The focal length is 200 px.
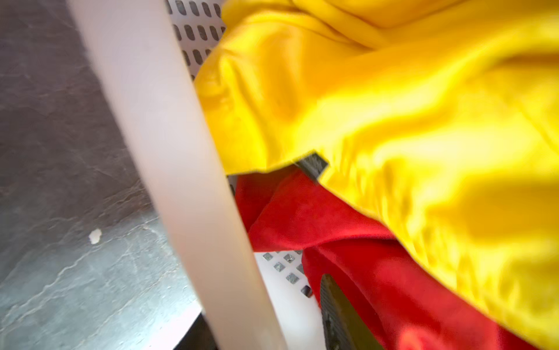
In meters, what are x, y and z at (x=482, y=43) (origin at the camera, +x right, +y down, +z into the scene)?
(0.066, -0.039, 0.063)

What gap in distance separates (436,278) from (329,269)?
5.3 centimetres

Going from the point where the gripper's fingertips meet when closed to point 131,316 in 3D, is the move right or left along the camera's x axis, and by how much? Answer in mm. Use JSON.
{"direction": "left", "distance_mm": 89}

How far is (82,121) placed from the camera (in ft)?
0.363

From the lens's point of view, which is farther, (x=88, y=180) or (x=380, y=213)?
(x=88, y=180)

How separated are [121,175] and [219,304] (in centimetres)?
10.2

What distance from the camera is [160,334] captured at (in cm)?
13.0

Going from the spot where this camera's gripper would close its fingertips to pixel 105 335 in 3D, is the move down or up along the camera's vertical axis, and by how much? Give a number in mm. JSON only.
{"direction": "down", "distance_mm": 37}

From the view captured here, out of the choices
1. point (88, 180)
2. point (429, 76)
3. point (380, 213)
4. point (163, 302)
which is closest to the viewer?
point (429, 76)

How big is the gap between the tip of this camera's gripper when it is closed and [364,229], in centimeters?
5.2

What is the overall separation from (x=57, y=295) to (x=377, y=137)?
17.4 cm

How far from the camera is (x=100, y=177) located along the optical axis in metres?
0.115

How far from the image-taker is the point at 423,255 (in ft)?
0.302

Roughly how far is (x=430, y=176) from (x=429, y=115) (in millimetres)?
22

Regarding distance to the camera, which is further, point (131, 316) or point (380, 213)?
point (131, 316)

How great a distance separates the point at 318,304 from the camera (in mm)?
136

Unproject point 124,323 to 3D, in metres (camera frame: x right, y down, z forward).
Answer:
(-0.093, 0.085, 0.119)

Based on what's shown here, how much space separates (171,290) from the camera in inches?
5.30

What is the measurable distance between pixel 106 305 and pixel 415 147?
0.581ft

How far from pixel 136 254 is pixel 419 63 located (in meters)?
0.171

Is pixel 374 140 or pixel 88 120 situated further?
pixel 88 120

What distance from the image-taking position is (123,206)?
121 millimetres

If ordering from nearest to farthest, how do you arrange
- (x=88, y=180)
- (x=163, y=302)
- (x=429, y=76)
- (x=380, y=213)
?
(x=429, y=76)
(x=380, y=213)
(x=88, y=180)
(x=163, y=302)

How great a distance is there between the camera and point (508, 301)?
82mm

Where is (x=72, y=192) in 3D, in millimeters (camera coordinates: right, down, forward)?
(-112, 10, 108)

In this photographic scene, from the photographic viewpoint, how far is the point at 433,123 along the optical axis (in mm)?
72

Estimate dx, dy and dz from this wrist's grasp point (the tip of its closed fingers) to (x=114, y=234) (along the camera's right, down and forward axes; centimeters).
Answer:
(-9.7, -1.7, 2.4)
